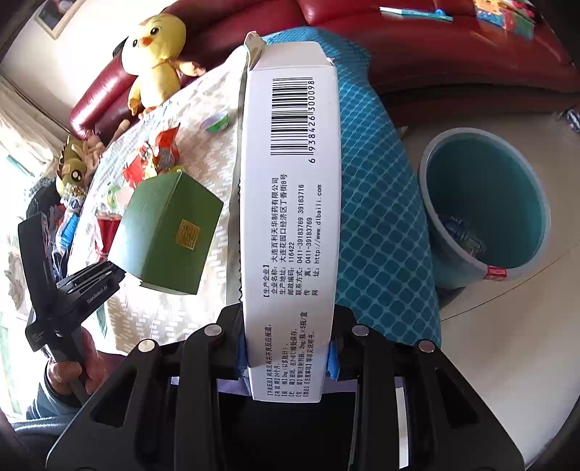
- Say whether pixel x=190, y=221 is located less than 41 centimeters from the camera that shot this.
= yes
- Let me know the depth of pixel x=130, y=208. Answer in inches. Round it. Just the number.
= 7
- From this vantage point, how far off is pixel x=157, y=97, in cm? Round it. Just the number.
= 68
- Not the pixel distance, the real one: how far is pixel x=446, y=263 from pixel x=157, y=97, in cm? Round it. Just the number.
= 106
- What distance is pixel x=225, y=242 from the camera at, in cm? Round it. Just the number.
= 24
